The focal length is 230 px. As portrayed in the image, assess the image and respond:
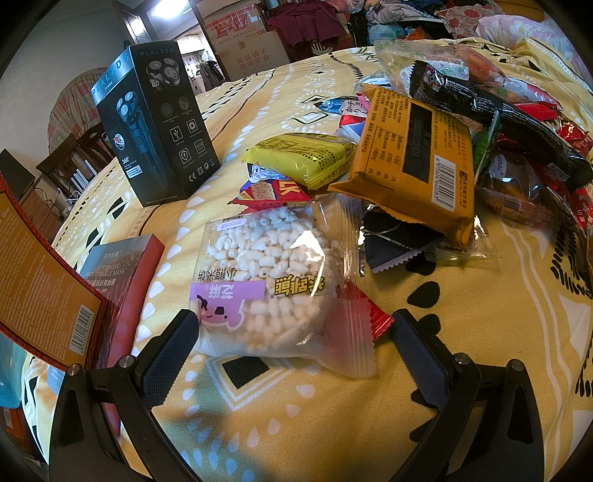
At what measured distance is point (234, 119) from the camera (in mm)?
361

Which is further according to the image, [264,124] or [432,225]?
[264,124]

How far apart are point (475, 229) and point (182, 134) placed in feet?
0.889

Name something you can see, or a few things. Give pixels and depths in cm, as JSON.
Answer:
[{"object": "puffed-rice cake packet", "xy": [267, 281], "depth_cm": 9.5}]

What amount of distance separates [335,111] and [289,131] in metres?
0.076

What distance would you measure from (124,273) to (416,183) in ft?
0.720

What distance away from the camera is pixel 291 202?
117mm

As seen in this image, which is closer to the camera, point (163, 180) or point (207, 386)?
point (207, 386)

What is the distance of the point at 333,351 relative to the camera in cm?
8.2

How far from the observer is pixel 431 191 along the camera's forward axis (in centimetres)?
9.0

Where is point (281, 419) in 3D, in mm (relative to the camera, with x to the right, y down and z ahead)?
(-6, 73, 76)

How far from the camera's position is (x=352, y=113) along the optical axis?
0.653 feet

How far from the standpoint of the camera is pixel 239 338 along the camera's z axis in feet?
0.282

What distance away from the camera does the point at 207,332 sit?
0.305 ft

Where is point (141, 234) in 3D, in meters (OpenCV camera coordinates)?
(-0.167, -0.014, 0.205)

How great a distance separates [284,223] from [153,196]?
0.210 metres

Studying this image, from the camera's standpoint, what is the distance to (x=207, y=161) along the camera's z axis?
241 mm

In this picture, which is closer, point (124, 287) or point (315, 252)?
point (315, 252)
